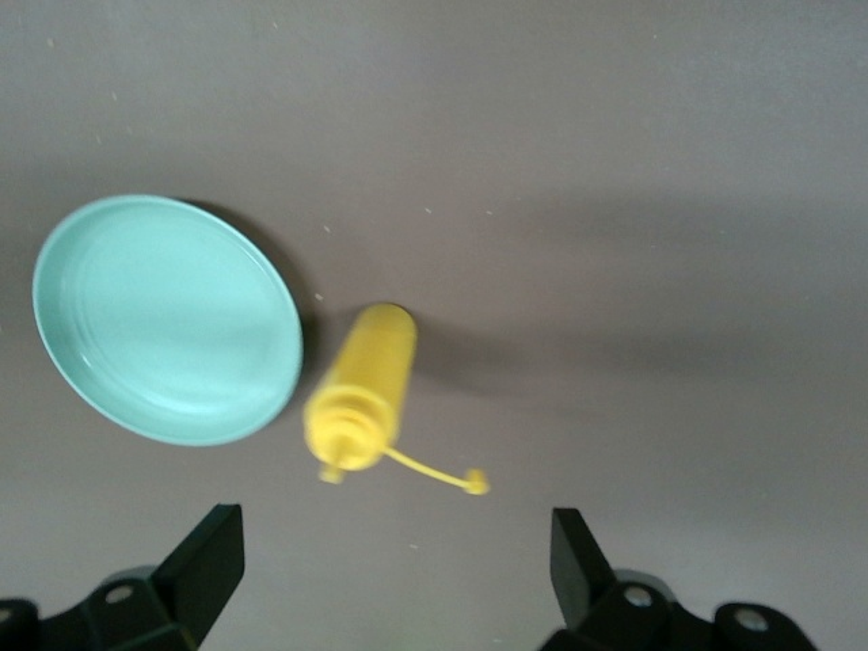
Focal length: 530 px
1. If we cropped this photo down to only its right half, would the mint-green plate at 167,319 still be in it?
no
2. Say the mint-green plate at 167,319 is blown leftward. Does it drift toward the edge or the middle of the image?
the edge
